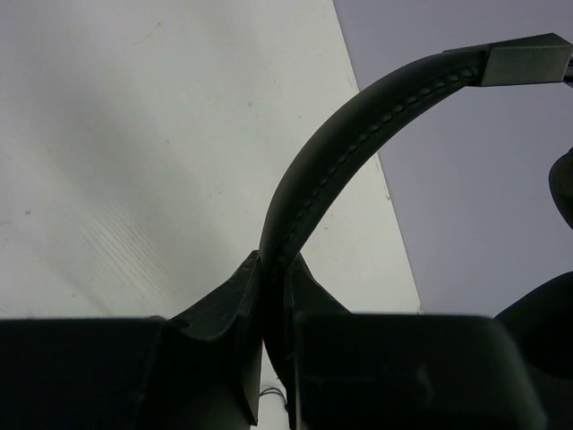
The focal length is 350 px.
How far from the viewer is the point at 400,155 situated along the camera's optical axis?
0.686 metres

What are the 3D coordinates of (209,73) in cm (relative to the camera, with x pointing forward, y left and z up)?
(42.5, 9.6, 17.8)

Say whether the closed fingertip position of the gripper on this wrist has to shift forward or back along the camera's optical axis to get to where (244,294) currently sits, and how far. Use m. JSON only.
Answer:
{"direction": "back", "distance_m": 0.053}

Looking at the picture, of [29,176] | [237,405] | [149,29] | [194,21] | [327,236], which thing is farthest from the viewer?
[327,236]

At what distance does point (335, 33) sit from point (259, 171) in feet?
0.914

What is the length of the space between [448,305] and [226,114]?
0.756 metres

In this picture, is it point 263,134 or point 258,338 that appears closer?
point 258,338

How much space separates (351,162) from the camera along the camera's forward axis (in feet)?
0.356

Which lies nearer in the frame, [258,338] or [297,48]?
[258,338]

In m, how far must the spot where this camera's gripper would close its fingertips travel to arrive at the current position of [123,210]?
0.284

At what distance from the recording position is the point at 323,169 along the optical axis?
0.355 ft

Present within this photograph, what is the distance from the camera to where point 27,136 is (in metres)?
0.307

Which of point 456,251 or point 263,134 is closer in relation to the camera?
point 263,134

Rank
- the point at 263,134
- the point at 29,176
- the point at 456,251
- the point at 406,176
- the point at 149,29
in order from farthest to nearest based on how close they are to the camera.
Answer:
the point at 456,251
the point at 406,176
the point at 263,134
the point at 149,29
the point at 29,176

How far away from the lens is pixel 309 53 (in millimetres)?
540

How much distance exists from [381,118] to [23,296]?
362 mm

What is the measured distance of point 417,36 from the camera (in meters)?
0.523

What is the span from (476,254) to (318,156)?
0.736 meters

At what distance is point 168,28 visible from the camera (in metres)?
0.382

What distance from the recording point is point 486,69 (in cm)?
10.3

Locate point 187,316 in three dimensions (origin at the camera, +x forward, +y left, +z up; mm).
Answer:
(81, 24, -23)

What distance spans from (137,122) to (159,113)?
1.11 inches

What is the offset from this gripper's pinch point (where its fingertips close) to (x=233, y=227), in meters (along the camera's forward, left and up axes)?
(0.330, 0.070, 0.006)

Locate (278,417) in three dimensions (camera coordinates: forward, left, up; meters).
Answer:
(0.602, 0.017, -0.342)

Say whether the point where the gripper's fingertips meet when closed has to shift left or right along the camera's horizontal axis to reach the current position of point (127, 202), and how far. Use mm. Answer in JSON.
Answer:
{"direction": "left", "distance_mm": 168}

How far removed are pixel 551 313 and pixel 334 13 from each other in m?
0.557

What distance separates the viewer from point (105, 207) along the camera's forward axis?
0.360m
